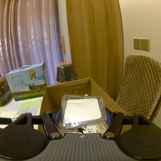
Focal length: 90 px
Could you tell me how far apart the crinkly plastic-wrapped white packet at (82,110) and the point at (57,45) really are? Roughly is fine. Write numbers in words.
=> One hundred forty-one centimetres
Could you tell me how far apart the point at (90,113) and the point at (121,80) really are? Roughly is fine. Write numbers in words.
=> Ninety centimetres
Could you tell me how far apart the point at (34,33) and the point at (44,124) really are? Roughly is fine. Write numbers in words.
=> One hundred fifty-five centimetres
